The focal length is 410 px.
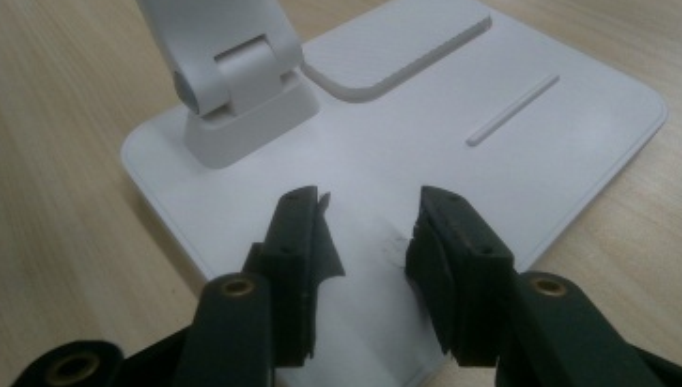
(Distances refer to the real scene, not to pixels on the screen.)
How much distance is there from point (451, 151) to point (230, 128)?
0.072 m

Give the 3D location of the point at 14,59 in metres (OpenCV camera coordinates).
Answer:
(-0.166, -0.068, 0.202)

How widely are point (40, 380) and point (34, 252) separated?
10.2 cm

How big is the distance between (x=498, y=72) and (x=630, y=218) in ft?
0.228

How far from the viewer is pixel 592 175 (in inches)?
5.16

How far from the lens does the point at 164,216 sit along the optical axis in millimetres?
121

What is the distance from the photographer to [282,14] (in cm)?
12.7

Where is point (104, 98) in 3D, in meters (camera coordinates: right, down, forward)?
(-0.107, -0.043, 0.181)

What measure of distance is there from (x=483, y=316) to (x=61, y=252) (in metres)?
0.132

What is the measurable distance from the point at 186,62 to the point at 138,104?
8.0 centimetres

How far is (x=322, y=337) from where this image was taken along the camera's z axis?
0.100 m

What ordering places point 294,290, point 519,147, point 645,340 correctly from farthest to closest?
1. point 519,147
2. point 645,340
3. point 294,290

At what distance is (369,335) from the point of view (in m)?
0.100

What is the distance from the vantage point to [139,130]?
142mm

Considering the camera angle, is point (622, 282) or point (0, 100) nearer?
point (622, 282)

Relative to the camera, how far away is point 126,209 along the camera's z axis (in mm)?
142

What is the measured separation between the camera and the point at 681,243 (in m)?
0.130

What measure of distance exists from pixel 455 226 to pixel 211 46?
0.085 meters

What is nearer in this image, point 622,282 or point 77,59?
point 622,282

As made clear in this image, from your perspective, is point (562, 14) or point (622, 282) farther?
point (562, 14)

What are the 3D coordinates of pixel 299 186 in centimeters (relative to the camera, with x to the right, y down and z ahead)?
(-1.3, -0.2, 12.7)

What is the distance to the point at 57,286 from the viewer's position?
124 millimetres

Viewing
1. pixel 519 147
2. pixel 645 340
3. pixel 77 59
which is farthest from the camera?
pixel 77 59
